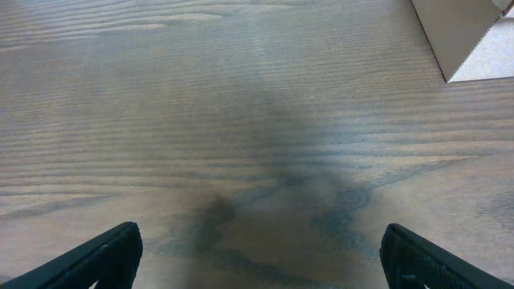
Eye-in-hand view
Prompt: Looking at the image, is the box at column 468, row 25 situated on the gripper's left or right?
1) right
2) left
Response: 1

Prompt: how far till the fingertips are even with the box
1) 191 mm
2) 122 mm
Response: 2

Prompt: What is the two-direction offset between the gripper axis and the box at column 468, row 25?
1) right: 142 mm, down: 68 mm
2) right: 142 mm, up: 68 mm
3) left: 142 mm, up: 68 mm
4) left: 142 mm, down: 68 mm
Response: 2

